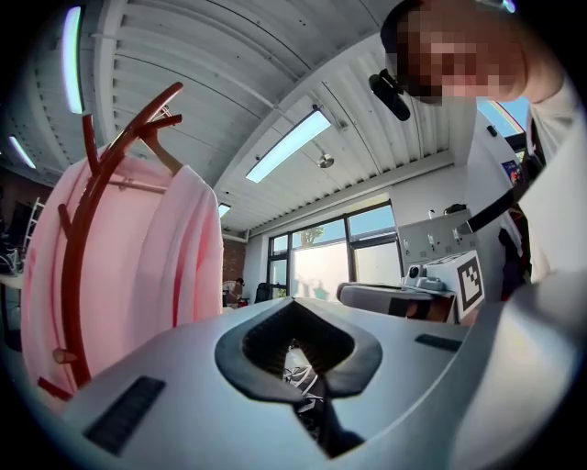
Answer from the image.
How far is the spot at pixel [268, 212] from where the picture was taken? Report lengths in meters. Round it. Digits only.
3.4
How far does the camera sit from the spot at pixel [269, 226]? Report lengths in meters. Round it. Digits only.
4.0
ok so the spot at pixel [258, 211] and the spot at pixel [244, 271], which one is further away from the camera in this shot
spot at pixel [244, 271]
